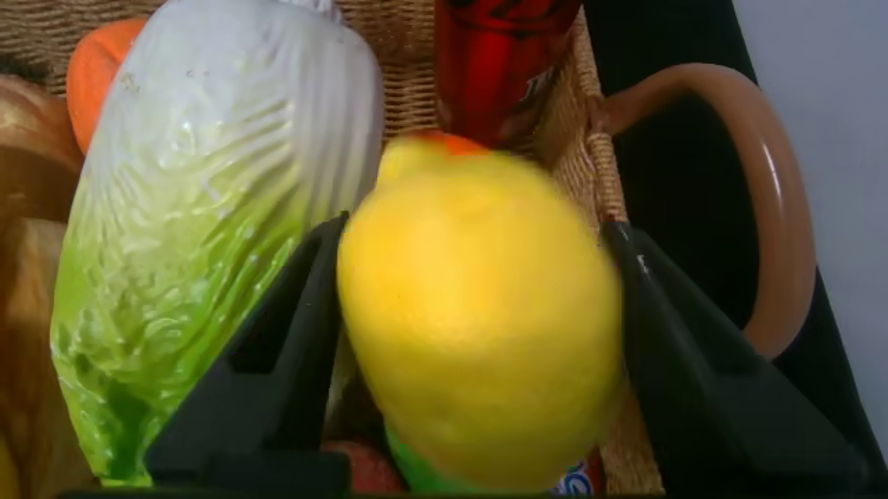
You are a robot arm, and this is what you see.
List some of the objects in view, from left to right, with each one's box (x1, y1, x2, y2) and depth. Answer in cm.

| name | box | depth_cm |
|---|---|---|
| wicker basket | [0, 0, 814, 493] | 21.3 |
| orange carrot | [67, 19, 146, 154] | 18.4 |
| red soda can | [436, 0, 581, 147] | 18.6 |

